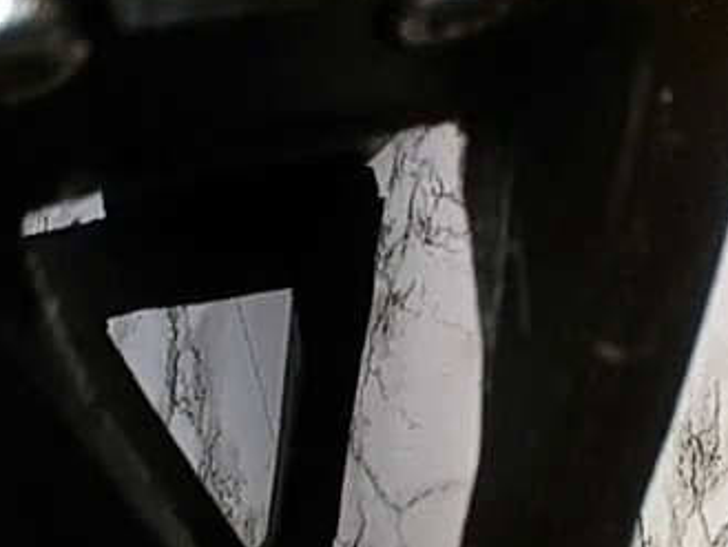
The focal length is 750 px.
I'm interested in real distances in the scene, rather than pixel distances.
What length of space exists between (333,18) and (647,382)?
1.06 inches

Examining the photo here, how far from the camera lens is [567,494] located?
43 mm

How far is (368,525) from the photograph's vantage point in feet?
0.908

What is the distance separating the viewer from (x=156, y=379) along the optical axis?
1.210 feet

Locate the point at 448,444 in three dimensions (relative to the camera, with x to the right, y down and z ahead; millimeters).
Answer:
(32, 65, 279)

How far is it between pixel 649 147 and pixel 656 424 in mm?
16

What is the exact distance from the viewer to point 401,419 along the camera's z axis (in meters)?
0.293

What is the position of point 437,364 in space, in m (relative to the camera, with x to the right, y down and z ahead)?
(0.029, 0.036, 0.298)

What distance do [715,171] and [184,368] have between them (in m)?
0.347

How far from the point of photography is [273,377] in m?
0.334

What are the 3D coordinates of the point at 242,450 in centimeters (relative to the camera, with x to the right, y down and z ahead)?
(-5.4, 7.9, 32.3)

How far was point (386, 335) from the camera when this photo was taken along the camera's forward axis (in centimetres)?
31.6

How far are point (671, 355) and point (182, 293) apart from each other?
0.075 meters

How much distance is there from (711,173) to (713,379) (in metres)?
0.231

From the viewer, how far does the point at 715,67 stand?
3.8 cm

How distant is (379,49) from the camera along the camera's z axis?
0.125ft

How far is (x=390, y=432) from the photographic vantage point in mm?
293
